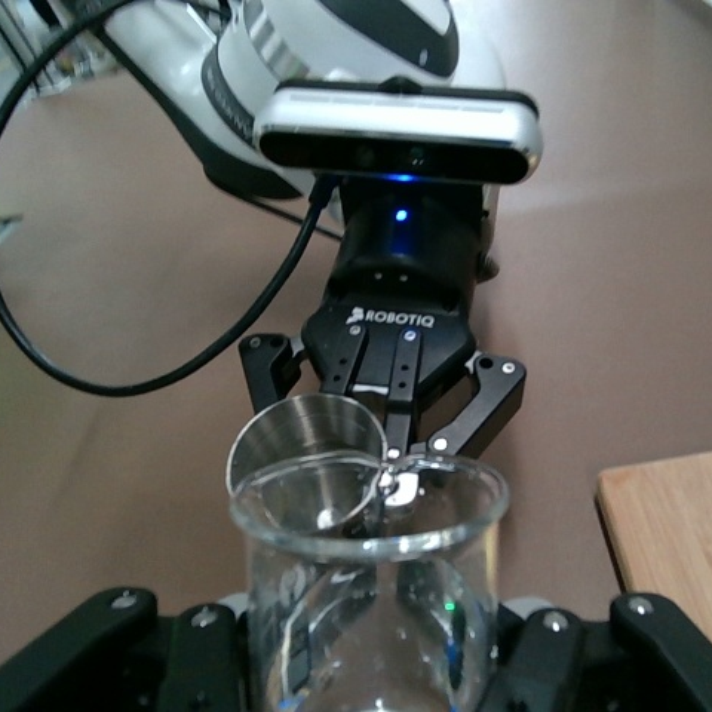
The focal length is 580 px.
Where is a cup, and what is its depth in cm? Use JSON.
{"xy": [374, 607], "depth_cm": 11.0}
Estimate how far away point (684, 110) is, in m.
0.59
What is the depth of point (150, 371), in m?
0.45
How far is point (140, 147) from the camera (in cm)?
79.9
